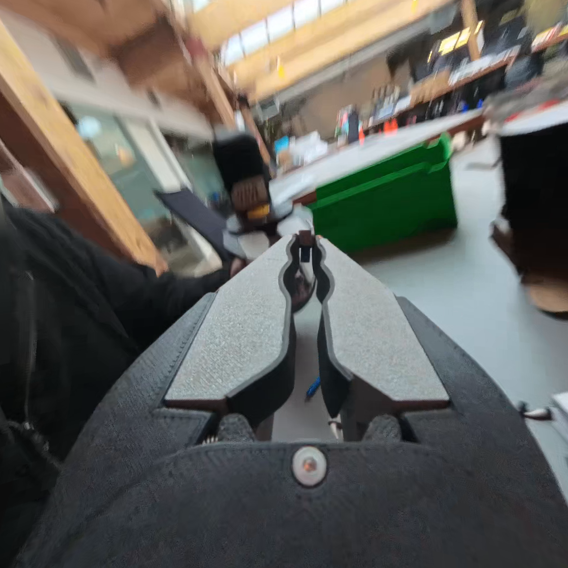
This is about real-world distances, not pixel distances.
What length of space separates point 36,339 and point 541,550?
0.413m

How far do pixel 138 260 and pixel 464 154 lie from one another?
3.364ft

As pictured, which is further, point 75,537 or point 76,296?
point 76,296

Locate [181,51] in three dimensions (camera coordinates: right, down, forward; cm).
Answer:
(-150.6, -349.9, 428.3)

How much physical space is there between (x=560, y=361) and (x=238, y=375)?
0.227m

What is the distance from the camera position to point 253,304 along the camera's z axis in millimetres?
92

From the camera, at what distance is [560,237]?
0.907 ft

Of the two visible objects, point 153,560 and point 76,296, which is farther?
point 76,296

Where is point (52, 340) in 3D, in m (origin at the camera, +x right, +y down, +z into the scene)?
(-0.250, 0.060, 0.346)

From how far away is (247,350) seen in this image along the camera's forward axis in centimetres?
7.8

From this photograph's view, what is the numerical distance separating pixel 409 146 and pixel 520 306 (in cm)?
67.4

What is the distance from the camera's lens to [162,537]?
1.81 inches

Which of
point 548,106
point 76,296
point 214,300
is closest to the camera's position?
point 214,300

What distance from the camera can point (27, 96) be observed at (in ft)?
2.706

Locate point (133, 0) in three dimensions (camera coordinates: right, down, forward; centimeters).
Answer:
(-186.4, -357.1, 359.1)

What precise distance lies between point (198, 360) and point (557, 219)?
1.259 ft

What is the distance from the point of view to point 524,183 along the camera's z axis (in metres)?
0.233

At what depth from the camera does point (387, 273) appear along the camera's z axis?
38.5cm

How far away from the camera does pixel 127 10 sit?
3.714 metres

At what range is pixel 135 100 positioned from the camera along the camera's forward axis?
4605 millimetres

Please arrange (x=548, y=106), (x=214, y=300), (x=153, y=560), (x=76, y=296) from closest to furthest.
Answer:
(x=153, y=560) → (x=214, y=300) → (x=548, y=106) → (x=76, y=296)
